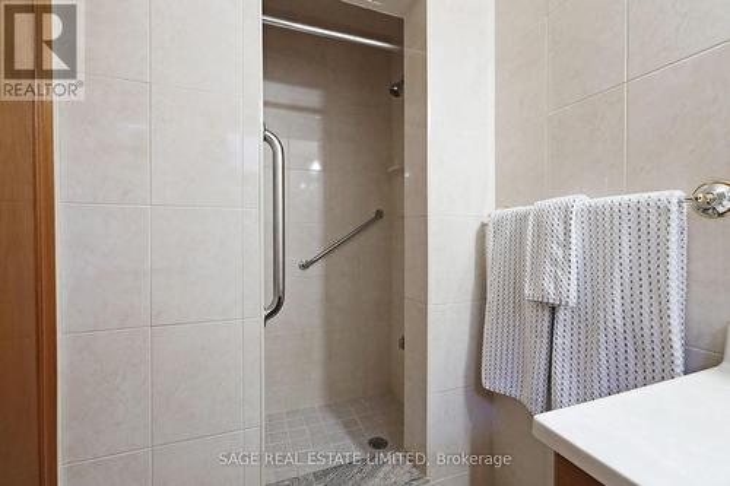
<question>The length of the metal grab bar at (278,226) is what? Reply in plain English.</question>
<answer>It's about 21.7 in long.</answer>
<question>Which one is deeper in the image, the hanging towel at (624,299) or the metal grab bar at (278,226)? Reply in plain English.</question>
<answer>The metal grab bar is the more distant one.</answer>
